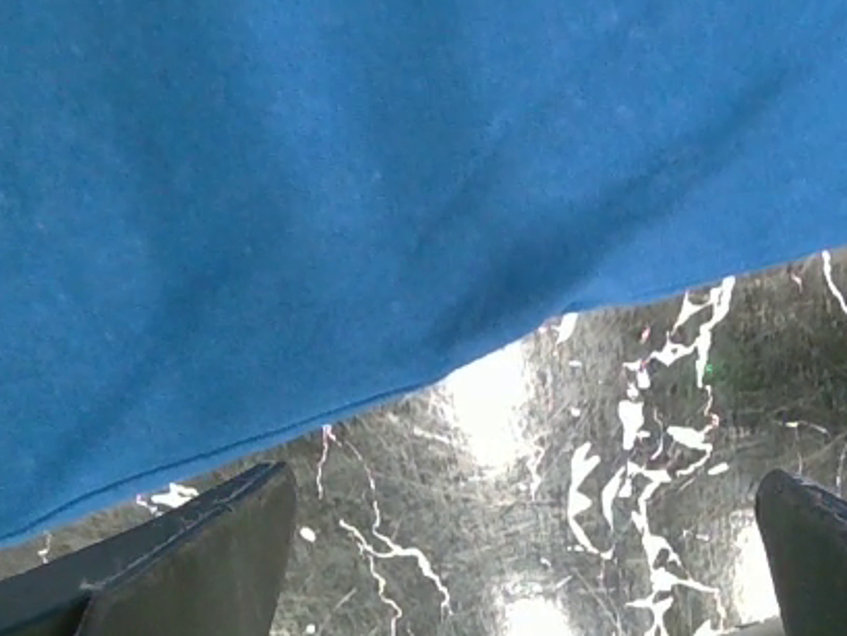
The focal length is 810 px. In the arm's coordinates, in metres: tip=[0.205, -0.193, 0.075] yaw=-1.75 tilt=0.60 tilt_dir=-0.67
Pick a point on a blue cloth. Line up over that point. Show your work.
Blue cloth: pixel (237, 154)
Where the gripper would land: (454, 382)
Error right in the picture ≈ -0.047 m
Error up in the picture ≈ 0.056 m
Picture right, in the arm's axes = (cos(yaw), sin(yaw)) = (cos(-1.75), sin(-1.75)) = (-0.178, -0.984)
Picture up, in the arm's axes = (-sin(yaw), cos(yaw)) = (0.984, -0.178)
Move = error right × picture right + error up × picture up = -0.047 × (-0.178, -0.984) + 0.056 × (0.984, -0.178) = (0.063, 0.036) m
Goal = tip + move = (0.205, -0.193) + (0.063, 0.036) = (0.268, -0.157) m
Length of the move = √(0.063² + 0.036²) = 0.073 m
Lined up before moving (within 0.02 m)? 0.073 ≥ 0.02, so no
